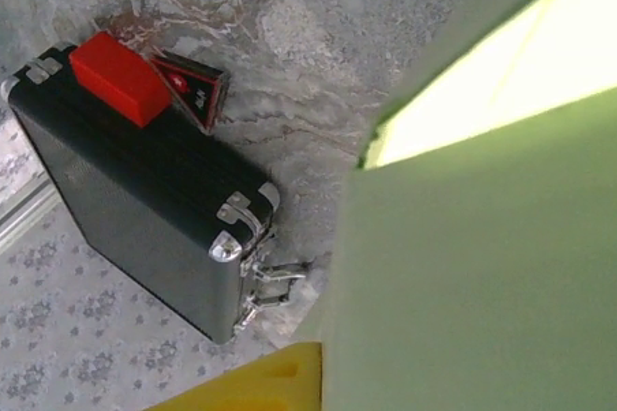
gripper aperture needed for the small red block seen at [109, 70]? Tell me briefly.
I'd say 3.8 centimetres.
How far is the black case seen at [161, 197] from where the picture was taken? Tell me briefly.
34.1 centimetres, roughly.
